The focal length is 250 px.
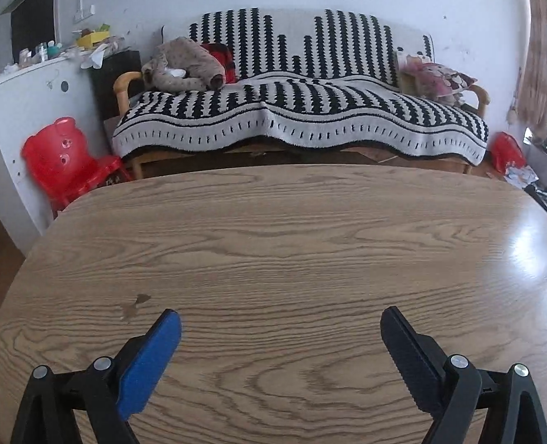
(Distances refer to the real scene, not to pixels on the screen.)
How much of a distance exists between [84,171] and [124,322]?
38.89 inches

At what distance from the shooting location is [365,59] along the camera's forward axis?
1.13 m

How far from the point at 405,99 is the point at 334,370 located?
106.8 centimetres

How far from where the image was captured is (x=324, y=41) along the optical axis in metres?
1.10

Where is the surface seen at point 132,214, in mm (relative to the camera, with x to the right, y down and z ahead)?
(-230, -16, 372)

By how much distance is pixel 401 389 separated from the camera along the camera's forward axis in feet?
0.54

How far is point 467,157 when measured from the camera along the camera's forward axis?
2.916 feet

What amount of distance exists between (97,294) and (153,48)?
1.62m

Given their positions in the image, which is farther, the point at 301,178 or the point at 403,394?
the point at 301,178

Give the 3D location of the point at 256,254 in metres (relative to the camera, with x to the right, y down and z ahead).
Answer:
(-0.020, 0.039, 0.298)

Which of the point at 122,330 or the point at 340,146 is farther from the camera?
the point at 340,146

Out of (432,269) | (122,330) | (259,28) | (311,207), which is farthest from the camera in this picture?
(259,28)

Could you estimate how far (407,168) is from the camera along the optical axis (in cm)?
46.8

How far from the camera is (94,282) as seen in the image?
0.868 feet

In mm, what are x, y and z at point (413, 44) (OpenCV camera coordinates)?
(817, -1082, 1064)

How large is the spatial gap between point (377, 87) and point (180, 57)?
40.28 inches

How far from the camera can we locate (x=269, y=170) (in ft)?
1.49

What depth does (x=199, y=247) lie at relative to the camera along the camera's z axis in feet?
1.02

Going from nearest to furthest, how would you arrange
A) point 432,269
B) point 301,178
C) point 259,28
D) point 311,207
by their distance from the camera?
point 432,269 < point 311,207 < point 301,178 < point 259,28

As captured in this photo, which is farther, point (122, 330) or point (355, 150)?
point (355, 150)

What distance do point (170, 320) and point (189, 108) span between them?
91.2 cm

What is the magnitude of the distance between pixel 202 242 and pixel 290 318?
151 millimetres

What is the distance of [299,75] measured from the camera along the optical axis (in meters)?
1.17
